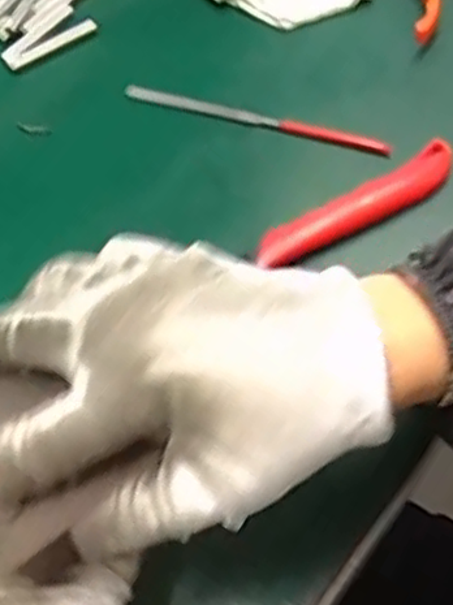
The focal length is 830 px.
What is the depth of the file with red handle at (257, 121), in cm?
46.2
